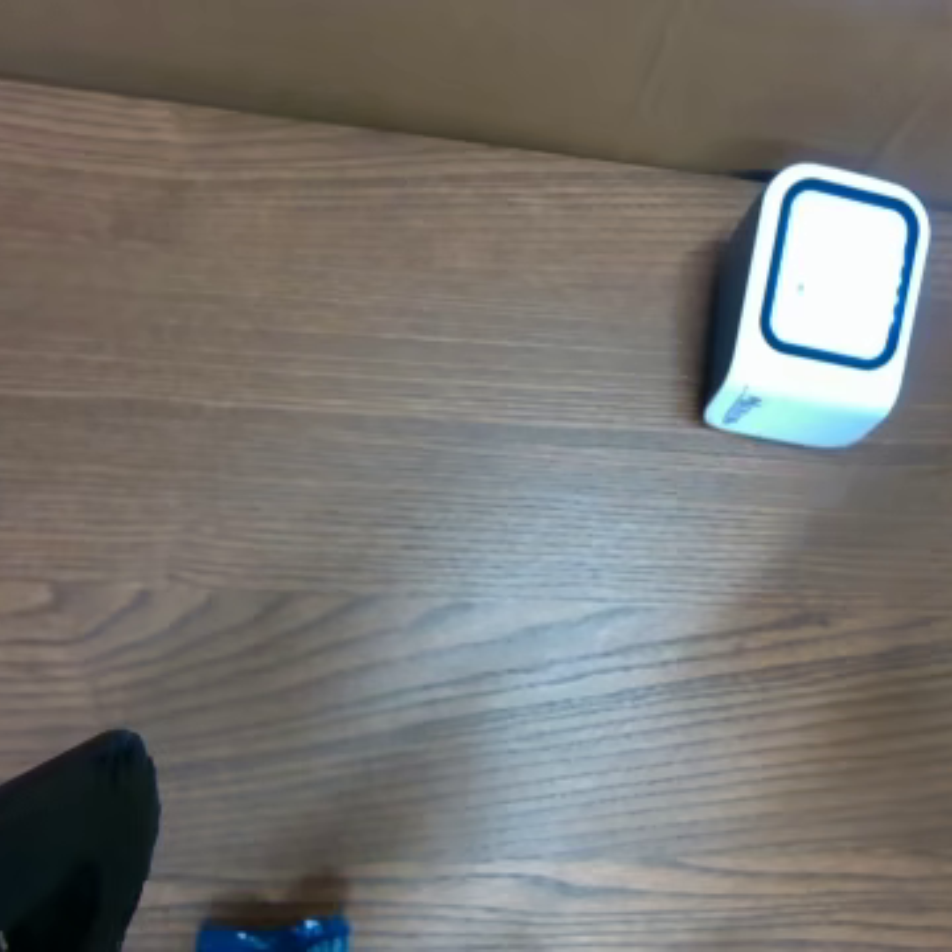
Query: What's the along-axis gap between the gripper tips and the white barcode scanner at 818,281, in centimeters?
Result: 35cm
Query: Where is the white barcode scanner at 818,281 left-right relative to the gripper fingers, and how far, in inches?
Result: 4in right
